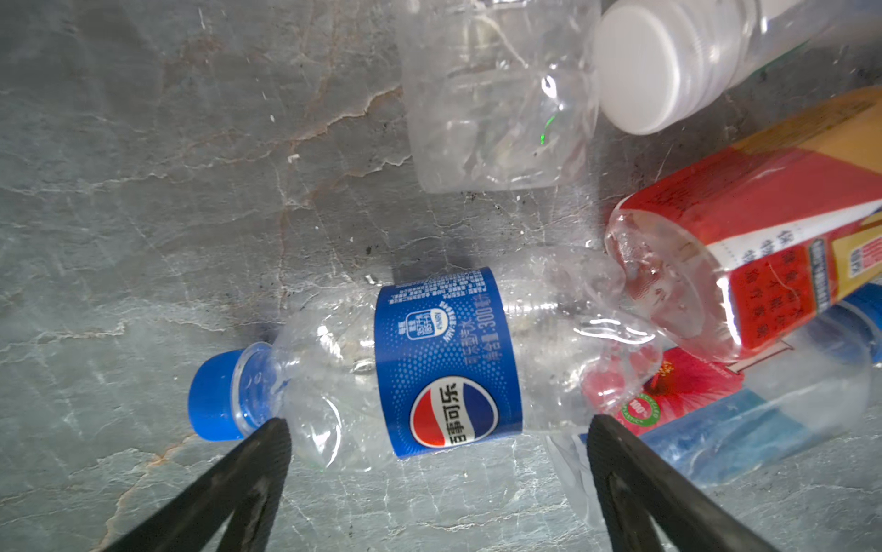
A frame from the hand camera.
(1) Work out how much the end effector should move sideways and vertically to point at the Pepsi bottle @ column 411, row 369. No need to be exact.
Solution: 1cm left, 2cm up
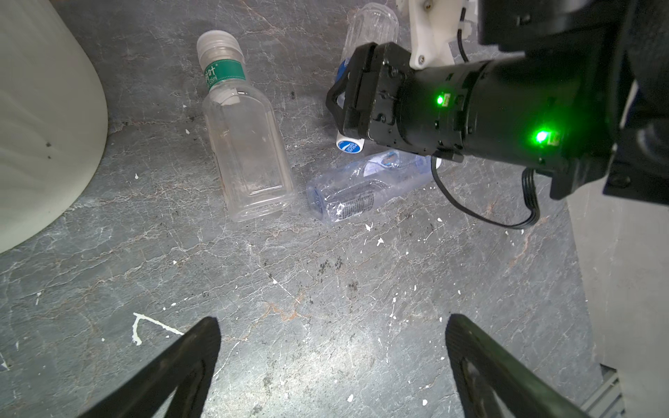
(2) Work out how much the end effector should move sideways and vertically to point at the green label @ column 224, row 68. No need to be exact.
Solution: 10cm left, 9cm up
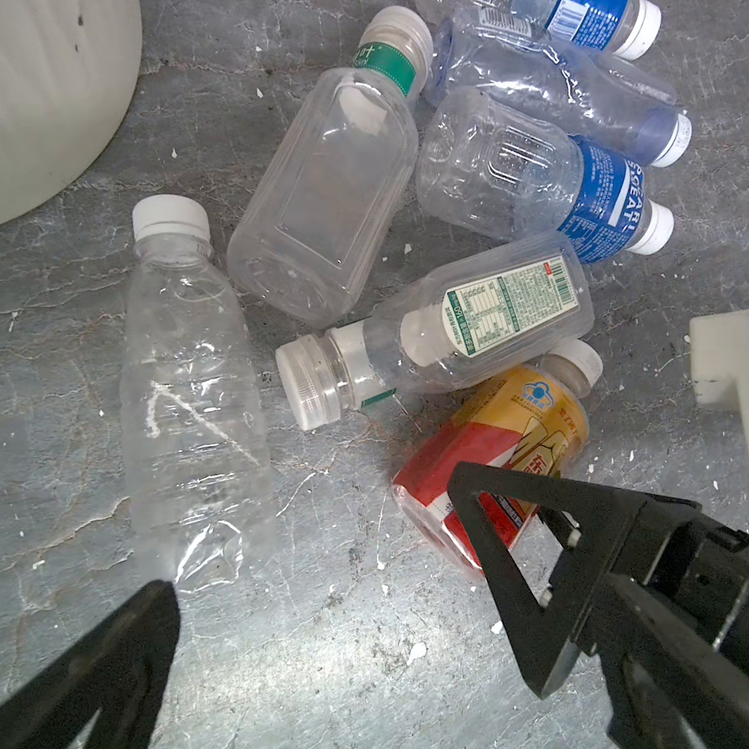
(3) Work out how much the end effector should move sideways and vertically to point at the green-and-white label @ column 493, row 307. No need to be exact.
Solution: 5cm right, 2cm up
